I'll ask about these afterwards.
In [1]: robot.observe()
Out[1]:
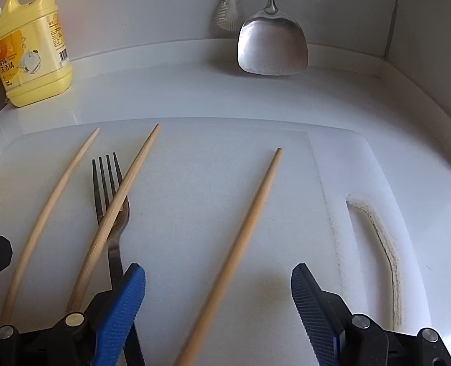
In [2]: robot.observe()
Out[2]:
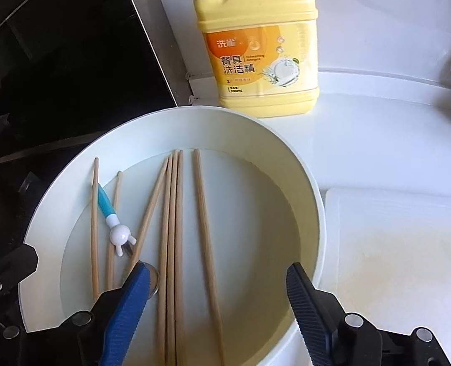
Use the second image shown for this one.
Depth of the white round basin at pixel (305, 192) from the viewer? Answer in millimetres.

Around 192mm

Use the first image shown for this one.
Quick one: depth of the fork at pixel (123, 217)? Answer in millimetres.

Around 148mm

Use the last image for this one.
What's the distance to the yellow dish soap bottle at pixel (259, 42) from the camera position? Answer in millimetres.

Around 258mm

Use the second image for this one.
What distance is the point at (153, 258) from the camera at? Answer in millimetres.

Around 226mm

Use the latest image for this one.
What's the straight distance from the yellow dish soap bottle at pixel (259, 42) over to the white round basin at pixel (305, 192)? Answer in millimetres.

Around 181mm

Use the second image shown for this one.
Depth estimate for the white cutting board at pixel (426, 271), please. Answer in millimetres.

Around 173mm

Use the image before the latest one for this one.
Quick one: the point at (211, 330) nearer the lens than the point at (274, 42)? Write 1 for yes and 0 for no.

1

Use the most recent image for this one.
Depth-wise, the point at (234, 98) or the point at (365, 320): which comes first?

The point at (365, 320)

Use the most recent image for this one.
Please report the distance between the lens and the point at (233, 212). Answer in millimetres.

Around 243mm

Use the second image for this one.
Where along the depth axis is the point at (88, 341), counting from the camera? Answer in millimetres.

Around 60mm

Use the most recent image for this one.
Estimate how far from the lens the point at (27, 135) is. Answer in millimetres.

Around 448mm

